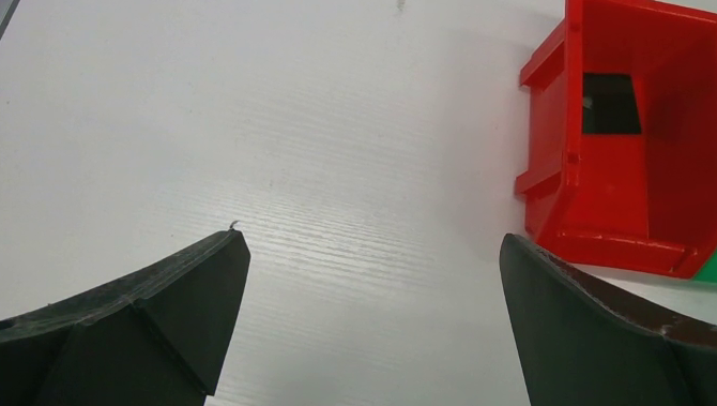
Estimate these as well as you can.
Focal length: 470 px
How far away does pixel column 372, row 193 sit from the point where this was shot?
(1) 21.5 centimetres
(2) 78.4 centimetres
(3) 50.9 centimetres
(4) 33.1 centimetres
(4) 33.1 centimetres
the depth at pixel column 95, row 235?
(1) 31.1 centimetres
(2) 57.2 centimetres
(1) 31.1 centimetres
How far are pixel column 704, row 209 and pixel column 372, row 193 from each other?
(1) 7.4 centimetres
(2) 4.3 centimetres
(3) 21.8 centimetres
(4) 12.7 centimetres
(3) 21.8 centimetres
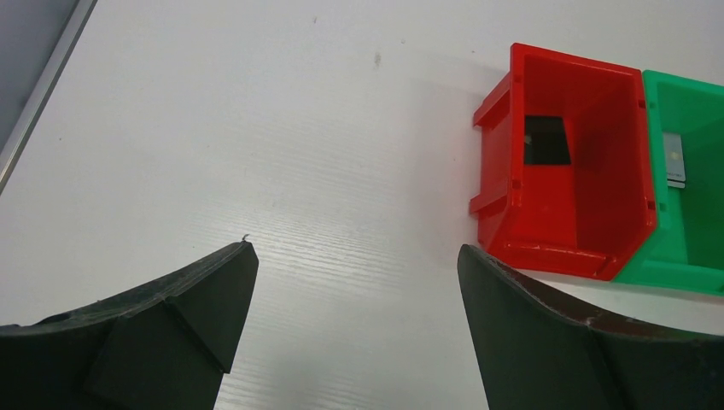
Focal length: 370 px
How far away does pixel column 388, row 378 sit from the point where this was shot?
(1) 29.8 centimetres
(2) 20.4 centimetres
(1) 29.8 centimetres
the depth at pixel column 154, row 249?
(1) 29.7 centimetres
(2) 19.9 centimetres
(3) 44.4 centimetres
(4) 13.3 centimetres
(1) 29.7 centimetres
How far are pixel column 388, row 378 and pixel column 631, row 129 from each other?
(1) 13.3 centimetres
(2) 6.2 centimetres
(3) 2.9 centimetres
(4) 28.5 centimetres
(4) 28.5 centimetres
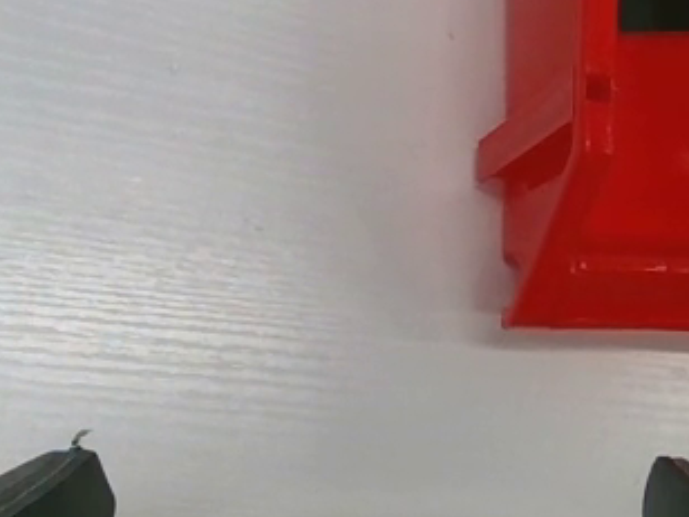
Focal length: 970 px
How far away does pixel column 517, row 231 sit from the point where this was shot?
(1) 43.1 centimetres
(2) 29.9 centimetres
(2) 29.9 centimetres
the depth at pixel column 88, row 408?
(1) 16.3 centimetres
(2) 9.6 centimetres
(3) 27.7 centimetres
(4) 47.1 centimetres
(3) 27.7 centimetres
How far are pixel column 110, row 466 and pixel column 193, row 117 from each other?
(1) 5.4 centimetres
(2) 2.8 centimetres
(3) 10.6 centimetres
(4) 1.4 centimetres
(3) 10.6 centimetres
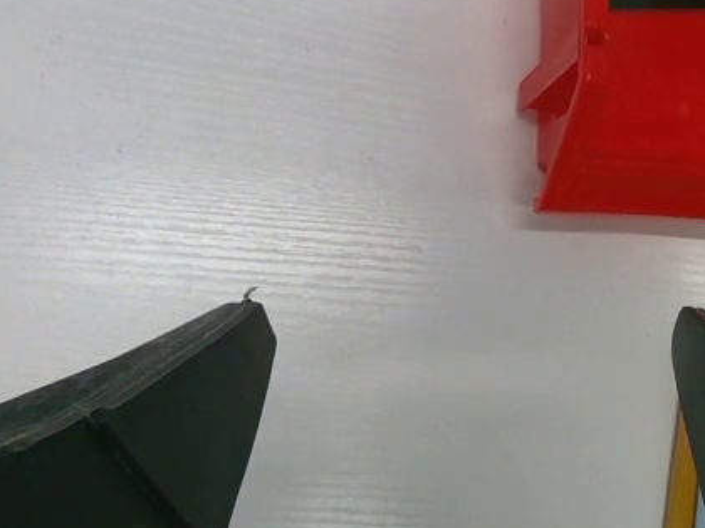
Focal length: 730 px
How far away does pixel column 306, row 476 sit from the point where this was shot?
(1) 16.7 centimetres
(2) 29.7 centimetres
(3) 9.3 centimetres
(2) 29.7 centimetres
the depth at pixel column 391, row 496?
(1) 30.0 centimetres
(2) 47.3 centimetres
(1) 30.0 centimetres
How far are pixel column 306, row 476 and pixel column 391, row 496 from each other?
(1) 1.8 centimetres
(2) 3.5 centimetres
(2) 3.5 centimetres
